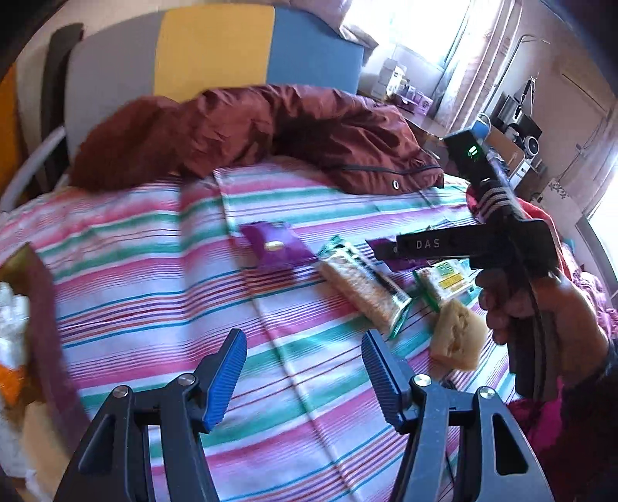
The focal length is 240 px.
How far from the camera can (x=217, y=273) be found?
20.3 cm

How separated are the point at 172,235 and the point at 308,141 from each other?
0.805 feet

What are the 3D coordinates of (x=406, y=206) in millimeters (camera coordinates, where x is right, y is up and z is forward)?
(169, 104, 358)

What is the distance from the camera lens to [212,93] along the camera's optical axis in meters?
0.20

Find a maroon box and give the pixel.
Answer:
[43, 340]

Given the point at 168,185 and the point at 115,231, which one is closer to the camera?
the point at 115,231

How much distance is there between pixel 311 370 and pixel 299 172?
10.72 inches

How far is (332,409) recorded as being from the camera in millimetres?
157

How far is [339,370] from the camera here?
0.18 m

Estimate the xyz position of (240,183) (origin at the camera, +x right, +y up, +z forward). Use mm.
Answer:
(-82, 111, 283)

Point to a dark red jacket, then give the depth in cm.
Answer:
[251, 131], 26.7 cm

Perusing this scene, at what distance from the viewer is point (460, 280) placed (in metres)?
0.26

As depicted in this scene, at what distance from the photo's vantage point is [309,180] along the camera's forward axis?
0.32 meters

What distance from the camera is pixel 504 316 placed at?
127 mm

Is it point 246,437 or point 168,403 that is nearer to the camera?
point 168,403

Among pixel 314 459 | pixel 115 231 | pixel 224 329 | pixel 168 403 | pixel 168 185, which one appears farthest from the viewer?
pixel 168 185

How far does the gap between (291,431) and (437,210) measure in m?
0.42

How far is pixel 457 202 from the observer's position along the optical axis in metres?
0.44

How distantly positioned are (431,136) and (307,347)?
95.1 cm
